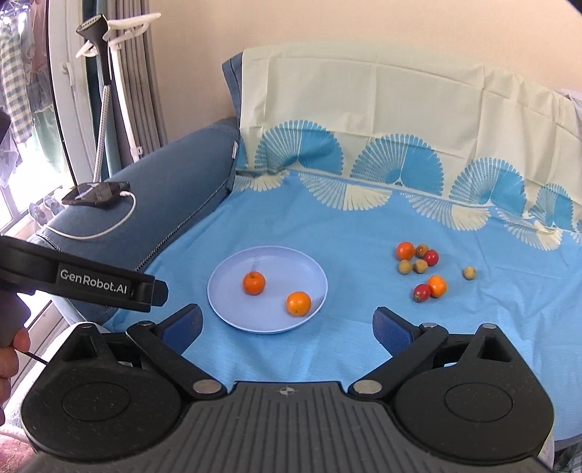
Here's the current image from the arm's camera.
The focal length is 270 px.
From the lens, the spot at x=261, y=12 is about 640 mm away.
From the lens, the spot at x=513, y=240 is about 507 mm away.
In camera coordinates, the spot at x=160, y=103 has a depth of 949 mm.
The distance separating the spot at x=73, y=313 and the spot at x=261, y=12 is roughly 952 mm.
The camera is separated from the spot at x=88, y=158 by 892 mm.
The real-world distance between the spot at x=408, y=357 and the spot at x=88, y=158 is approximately 1280 mm.
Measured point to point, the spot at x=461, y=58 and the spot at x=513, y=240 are 496 mm apart.
